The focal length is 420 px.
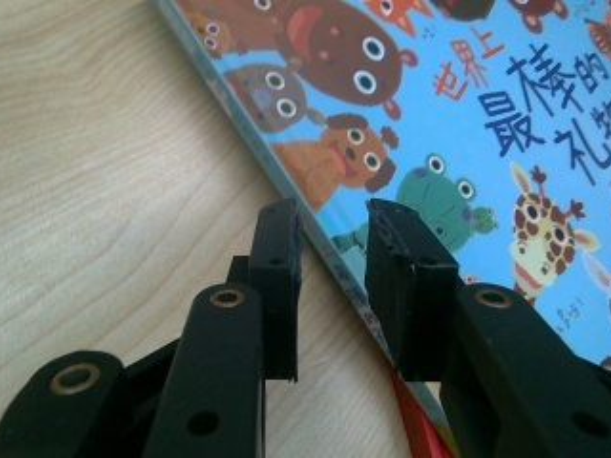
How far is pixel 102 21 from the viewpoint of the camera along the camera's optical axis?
0.444 ft

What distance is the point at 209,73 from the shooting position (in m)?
0.127

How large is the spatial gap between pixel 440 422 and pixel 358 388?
0.028 metres

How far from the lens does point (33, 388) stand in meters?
0.053

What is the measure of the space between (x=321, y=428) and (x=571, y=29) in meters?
0.217

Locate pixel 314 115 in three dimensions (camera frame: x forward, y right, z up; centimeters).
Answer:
(13.3, 0.3, 3.6)

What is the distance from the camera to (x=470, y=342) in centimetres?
6.6

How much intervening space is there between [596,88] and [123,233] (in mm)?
219

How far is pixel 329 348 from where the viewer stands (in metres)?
0.137

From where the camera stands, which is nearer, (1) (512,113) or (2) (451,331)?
(2) (451,331)

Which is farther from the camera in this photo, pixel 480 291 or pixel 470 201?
pixel 470 201

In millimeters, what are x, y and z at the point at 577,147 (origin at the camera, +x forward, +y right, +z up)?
(182, 118, 35)

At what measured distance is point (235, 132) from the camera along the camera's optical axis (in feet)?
0.471

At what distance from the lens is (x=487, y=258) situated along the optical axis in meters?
0.146

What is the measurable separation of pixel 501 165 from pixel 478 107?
0.024m

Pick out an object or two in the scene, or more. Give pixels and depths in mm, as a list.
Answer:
- picture book [539,124]: 176 mm

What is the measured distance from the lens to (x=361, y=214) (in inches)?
5.11

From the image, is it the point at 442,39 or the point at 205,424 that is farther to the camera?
the point at 442,39
